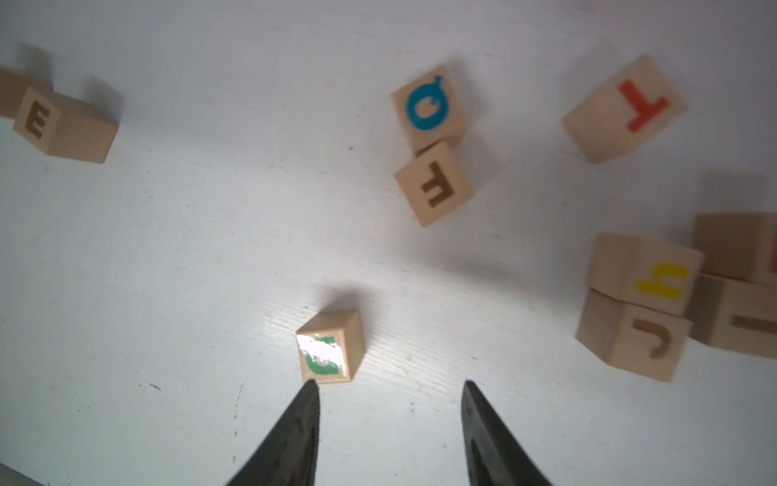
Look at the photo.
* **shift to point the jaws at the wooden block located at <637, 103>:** 11.0 cm right, then 8.5 cm up
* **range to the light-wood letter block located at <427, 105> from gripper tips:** 12.1 cm
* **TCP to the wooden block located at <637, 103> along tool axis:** 7.3 cm
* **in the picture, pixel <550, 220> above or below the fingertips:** above
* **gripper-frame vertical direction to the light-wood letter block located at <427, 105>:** up
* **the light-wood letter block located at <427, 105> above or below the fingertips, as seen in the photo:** above
